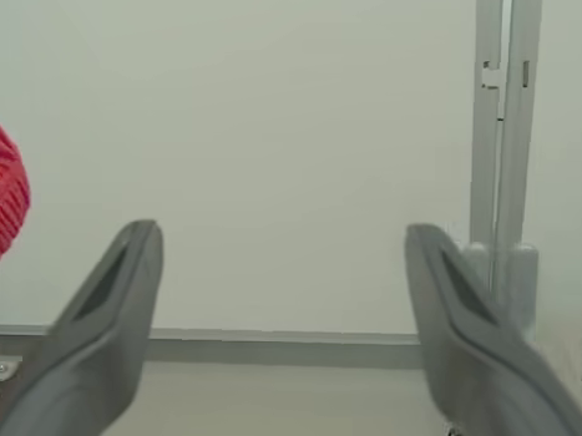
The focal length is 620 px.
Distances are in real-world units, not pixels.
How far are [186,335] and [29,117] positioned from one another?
0.435 meters

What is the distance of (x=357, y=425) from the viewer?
90.0 centimetres

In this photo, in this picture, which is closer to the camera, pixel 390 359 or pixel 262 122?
pixel 262 122

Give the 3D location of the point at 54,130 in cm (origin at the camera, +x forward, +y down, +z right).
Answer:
(92.1, -13.6, -36.7)

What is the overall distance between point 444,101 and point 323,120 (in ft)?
0.548

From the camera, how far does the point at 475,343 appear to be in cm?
8.5

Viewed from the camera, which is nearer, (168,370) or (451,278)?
(451,278)

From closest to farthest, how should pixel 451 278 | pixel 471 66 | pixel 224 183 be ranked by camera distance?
pixel 451 278 < pixel 471 66 < pixel 224 183

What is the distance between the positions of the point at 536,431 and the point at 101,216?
3.131ft

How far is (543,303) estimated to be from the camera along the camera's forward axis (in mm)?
916

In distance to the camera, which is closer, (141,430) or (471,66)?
(471,66)

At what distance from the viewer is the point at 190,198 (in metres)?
0.937

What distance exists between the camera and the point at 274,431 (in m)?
0.898

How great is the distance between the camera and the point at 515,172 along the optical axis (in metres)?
0.856

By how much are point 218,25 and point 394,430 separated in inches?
24.53

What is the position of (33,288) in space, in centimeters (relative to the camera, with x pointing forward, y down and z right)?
(103.4, 12.2, -44.5)

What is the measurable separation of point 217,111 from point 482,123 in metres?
0.372

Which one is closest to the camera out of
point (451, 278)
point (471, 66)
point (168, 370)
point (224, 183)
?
point (451, 278)

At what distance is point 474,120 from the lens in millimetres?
842

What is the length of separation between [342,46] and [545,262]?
425 millimetres

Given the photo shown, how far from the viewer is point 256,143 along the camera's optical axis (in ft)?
2.924

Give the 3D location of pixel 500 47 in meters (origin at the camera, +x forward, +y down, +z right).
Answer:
(0.804, -0.224, 0.275)

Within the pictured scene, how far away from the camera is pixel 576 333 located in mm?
511
